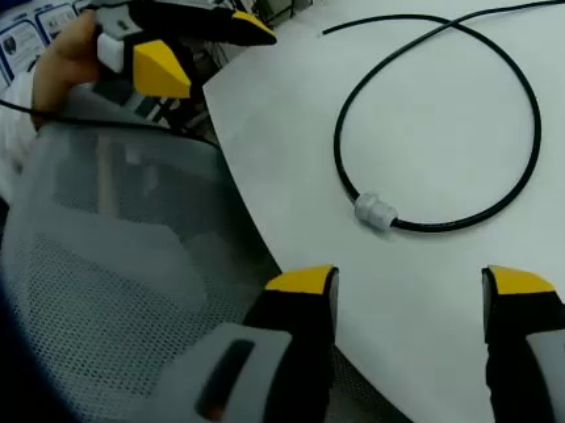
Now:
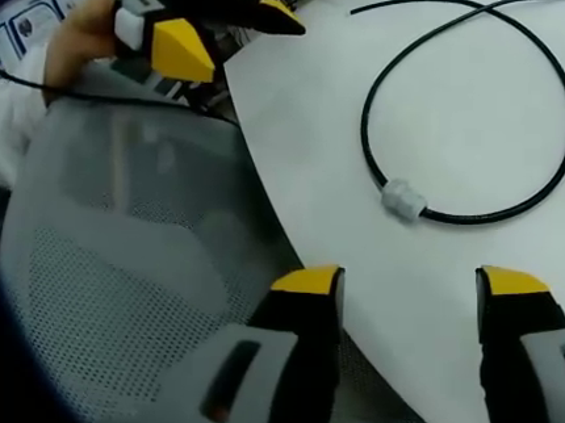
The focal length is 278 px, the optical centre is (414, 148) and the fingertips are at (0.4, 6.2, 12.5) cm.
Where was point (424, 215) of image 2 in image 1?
[395, 225]
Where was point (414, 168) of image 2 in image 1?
[384, 181]
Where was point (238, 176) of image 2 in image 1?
[219, 196]
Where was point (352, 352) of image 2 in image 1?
[338, 359]
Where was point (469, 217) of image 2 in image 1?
[437, 225]
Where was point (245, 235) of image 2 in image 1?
[227, 252]
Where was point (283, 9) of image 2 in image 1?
[256, 23]
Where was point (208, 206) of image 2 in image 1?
[191, 226]
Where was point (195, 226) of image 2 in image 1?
[181, 235]
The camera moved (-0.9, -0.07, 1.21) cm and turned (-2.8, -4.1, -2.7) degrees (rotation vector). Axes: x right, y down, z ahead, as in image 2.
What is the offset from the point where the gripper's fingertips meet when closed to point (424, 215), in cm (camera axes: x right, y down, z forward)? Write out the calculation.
In image 1: (395, 225)
Lens distortion: too large to triangulate
Depth by eye ≈ 18.9 cm
Right of the camera = (x − centre x) × depth ÷ focal length = (424 − 414) × 18.9 ÷ 278 = 0.7 cm
Down from the camera = (y − centre y) × depth ÷ focal length = (215 − 148) × 18.9 ÷ 278 = 4.6 cm
From the fingertips = (right, down, depth) − fingertips = (0.7, 4.6, 18.9) − (0.4, 6.2, 12.5) = (0.3, -1.6, 6.4) cm
Between the fingers? no
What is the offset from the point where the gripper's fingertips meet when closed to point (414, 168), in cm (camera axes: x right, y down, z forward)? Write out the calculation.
In image 1: (384, 181)
Lens distortion: too large to triangulate
Depth by eye ≈ 21.9 cm
Right of the camera = (x − centre x) × depth ÷ focal length = (414 − 414) × 21.9 ÷ 278 = 0.0 cm
Down from the camera = (y − centre y) × depth ÷ focal length = (168 − 148) × 21.9 ÷ 278 = 1.6 cm
From the fingertips = (right, down, depth) − fingertips = (0.0, 1.6, 21.9) − (0.4, 6.2, 12.5) = (-0.4, -4.6, 9.4) cm
Between the fingers? no
